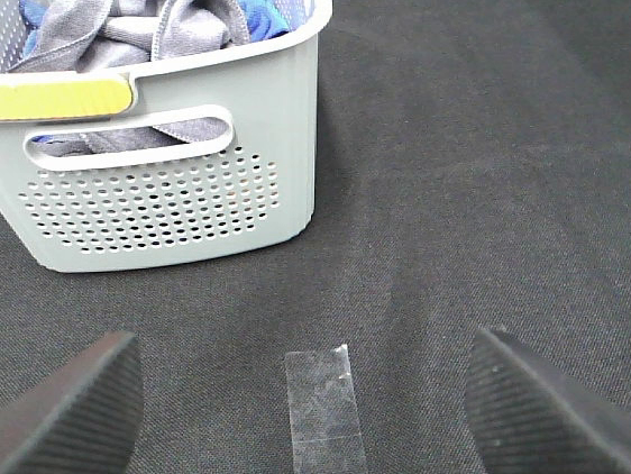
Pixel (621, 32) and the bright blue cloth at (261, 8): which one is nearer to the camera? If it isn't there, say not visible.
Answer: the bright blue cloth at (261, 8)
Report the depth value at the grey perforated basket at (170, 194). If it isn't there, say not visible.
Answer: 37.1cm
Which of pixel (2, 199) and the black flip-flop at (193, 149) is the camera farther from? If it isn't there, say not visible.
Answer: not visible
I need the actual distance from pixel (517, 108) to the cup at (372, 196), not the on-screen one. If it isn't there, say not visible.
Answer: not visible
